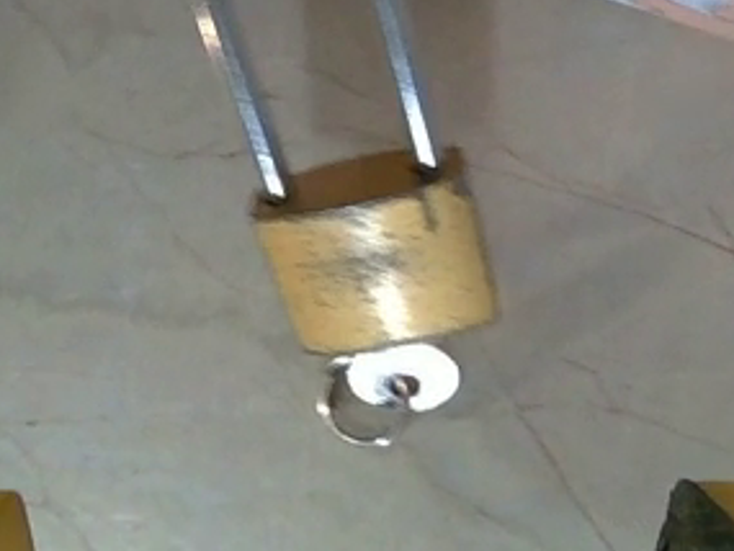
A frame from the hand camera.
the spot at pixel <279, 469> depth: 0.167 m
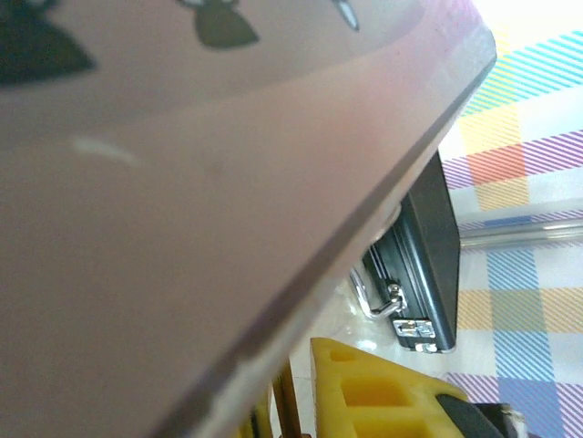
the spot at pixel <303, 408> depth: 0.252 m
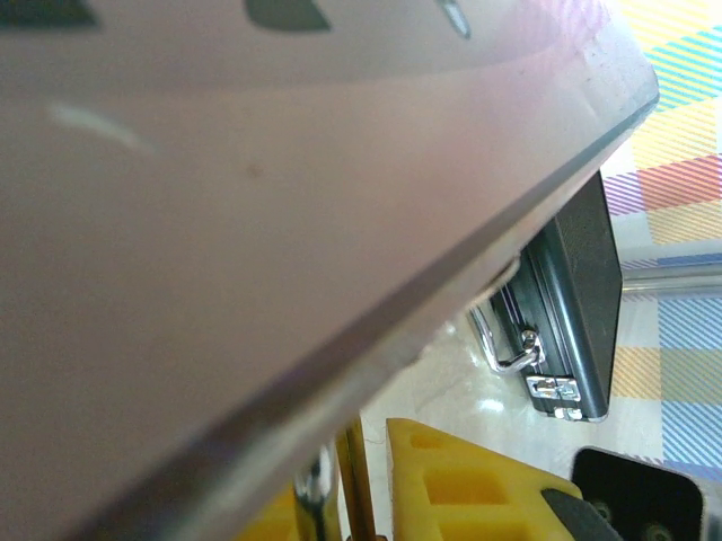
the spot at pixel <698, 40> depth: 0.449 m
